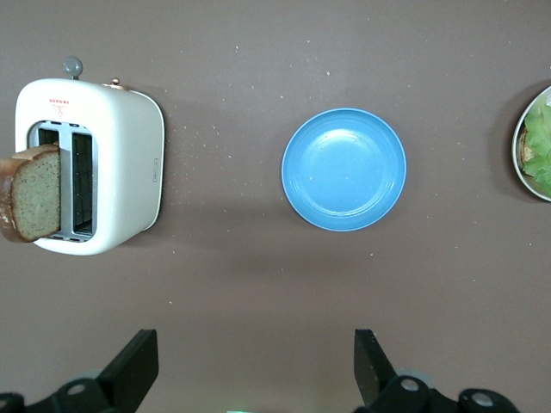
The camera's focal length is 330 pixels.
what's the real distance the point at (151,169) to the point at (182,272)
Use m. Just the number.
0.203
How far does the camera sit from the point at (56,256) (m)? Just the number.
0.612
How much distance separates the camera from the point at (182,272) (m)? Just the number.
0.610
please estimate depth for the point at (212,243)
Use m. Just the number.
0.596
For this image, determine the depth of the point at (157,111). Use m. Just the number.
0.530
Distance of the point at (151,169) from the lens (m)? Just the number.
0.514
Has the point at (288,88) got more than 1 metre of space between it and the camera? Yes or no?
no
